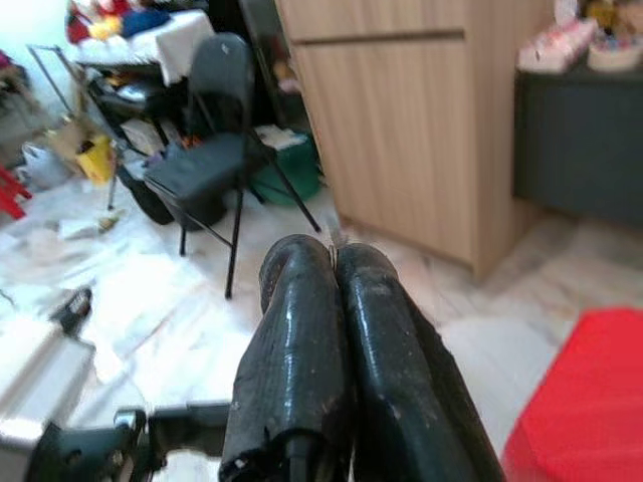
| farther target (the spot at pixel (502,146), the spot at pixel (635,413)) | spot at pixel (502,146) |
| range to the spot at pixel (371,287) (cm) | 7.1 |
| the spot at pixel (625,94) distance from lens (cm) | 81.8 |
